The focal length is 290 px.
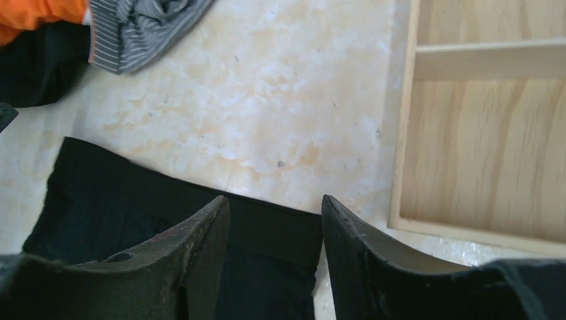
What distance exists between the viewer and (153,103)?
318mm

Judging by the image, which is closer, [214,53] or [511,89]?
[511,89]

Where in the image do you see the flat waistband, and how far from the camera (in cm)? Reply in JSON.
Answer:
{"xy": [273, 233], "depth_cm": 24.3}

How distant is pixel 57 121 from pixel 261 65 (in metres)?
0.29

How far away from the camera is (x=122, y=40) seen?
321 mm

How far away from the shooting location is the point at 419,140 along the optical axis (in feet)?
0.70

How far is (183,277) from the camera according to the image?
7.8 centimetres

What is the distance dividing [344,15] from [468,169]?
16.4 cm

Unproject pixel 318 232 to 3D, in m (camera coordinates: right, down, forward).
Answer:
(0.028, 0.057, 0.233)

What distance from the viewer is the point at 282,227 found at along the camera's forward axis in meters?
0.24

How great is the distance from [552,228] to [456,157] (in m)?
0.07

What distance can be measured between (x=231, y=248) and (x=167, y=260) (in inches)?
7.38

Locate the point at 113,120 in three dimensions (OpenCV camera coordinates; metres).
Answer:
(-0.200, -0.049, 0.337)

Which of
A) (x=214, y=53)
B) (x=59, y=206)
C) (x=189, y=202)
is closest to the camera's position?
(x=189, y=202)

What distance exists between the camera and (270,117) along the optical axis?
0.868ft

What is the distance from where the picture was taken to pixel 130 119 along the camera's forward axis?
32.7cm

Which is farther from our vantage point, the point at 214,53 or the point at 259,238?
the point at 214,53

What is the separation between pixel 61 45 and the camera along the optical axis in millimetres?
325
